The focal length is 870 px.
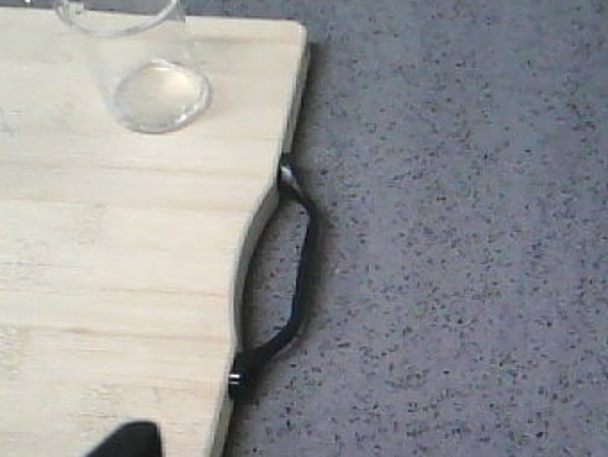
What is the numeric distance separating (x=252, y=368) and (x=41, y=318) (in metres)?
0.082

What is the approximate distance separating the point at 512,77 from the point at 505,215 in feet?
0.276

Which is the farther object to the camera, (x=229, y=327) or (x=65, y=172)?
(x=65, y=172)

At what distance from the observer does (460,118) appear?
1.329ft

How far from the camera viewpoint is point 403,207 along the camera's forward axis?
0.378 m

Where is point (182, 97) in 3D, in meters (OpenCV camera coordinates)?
(-0.052, -0.057, 0.392)

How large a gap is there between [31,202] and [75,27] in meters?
0.076

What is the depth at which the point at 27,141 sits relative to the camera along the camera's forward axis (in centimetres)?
40.1

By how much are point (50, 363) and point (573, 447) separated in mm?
192

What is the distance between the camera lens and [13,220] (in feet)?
1.230

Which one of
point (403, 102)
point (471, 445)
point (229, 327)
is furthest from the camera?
point (403, 102)

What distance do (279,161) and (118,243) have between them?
0.243 ft

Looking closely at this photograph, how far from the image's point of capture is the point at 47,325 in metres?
0.342

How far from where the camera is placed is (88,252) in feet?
1.183

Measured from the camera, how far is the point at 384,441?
316mm

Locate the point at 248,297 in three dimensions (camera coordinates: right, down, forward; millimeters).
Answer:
(-22, 28, 360)

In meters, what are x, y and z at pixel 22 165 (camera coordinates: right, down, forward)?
(-0.119, -0.027, 0.393)

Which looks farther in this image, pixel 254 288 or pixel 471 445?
pixel 254 288

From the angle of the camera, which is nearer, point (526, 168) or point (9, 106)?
point (526, 168)

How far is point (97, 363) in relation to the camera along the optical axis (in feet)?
1.080

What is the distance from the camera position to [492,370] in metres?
0.327

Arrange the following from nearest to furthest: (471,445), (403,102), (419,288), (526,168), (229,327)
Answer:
(471,445), (229,327), (419,288), (526,168), (403,102)

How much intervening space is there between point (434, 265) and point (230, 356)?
93mm
